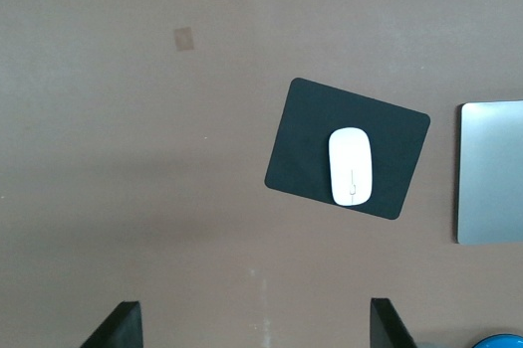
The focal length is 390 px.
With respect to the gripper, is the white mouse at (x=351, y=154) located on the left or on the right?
Confirmed: right.
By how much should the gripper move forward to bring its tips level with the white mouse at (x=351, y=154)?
38.0 centimetres more.
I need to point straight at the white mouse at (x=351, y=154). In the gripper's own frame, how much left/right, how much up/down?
Go 10.6 centimetres right and 3.9 centimetres up.
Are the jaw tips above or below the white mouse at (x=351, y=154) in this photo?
In the photo, the jaw tips are below the white mouse at (x=351, y=154).
